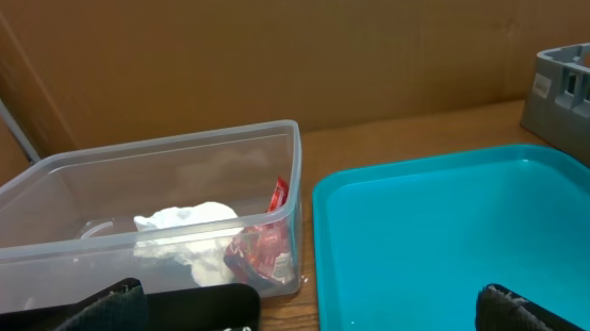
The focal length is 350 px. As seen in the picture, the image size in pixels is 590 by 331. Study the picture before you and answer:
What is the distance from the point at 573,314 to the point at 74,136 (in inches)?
31.38

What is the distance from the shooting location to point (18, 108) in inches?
26.77

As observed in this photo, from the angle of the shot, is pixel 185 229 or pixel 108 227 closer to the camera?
pixel 185 229

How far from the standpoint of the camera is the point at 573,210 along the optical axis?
326mm

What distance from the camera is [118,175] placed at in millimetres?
438

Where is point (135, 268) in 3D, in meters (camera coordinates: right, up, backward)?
(-0.125, -0.082, -0.276)

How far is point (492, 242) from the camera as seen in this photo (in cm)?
31.0

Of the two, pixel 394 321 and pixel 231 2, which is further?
pixel 231 2

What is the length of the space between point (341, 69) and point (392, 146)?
156mm

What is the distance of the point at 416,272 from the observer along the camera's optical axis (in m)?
0.296

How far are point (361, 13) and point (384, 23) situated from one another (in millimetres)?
40

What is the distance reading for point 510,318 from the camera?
76mm

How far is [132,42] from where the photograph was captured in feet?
1.897

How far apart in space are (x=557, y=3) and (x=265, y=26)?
447 mm

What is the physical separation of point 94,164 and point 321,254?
302 mm

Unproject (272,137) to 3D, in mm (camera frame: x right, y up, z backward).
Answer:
(-26, 32, -403)

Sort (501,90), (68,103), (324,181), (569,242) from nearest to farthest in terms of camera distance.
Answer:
(569,242), (324,181), (501,90), (68,103)

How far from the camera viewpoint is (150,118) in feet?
2.120

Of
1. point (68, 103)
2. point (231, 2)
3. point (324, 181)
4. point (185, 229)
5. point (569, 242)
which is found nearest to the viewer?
point (185, 229)

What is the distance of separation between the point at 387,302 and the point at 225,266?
135 millimetres

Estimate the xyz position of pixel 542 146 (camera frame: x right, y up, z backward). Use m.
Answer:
(0.335, 0.026, -0.447)

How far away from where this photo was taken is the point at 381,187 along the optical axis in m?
0.418

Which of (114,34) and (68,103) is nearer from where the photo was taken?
(114,34)
